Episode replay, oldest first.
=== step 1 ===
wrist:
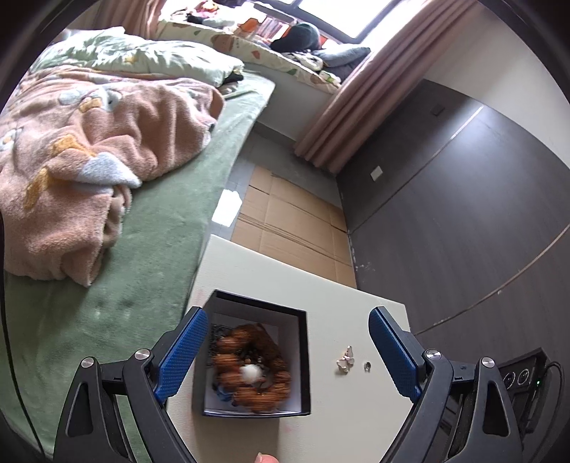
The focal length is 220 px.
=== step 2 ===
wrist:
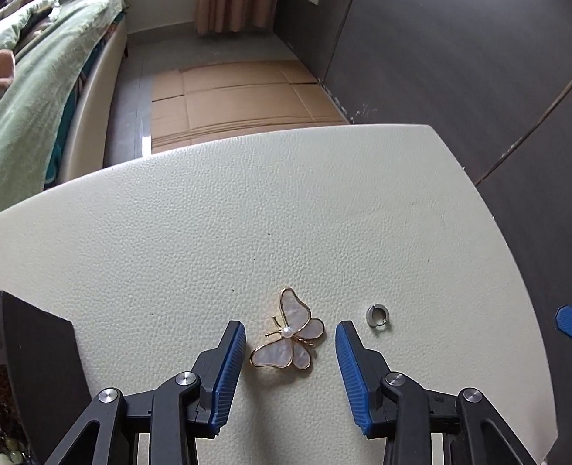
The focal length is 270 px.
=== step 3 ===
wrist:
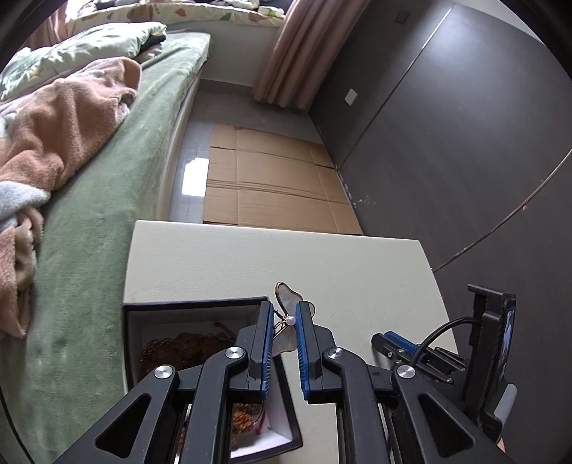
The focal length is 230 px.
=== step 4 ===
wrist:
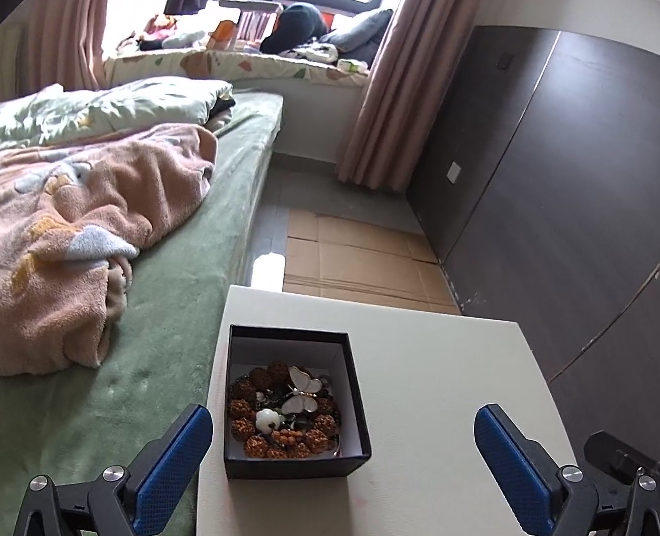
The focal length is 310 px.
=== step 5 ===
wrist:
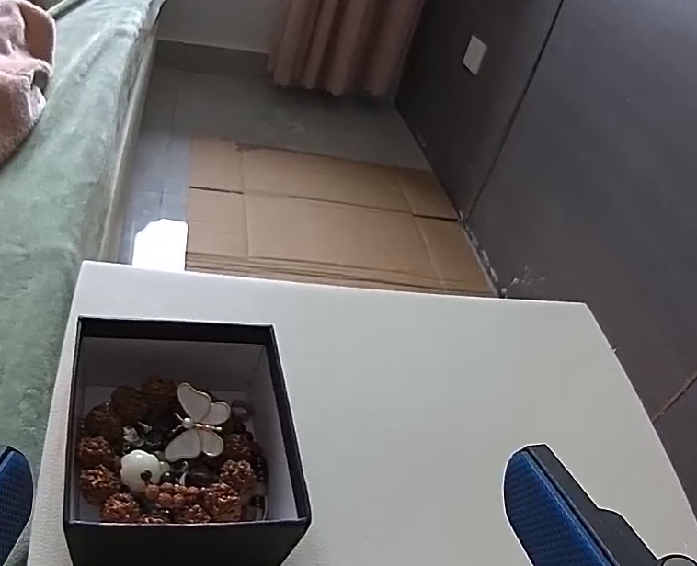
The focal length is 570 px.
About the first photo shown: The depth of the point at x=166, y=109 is 28.1 cm.
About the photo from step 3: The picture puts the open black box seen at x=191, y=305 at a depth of 14.0 cm.
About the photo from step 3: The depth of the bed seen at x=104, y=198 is 20.9 cm.
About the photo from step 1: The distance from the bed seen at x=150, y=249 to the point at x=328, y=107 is 146.6 cm.
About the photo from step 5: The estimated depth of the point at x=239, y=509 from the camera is 24.6 cm.
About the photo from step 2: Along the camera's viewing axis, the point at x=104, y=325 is 11.0 cm out.
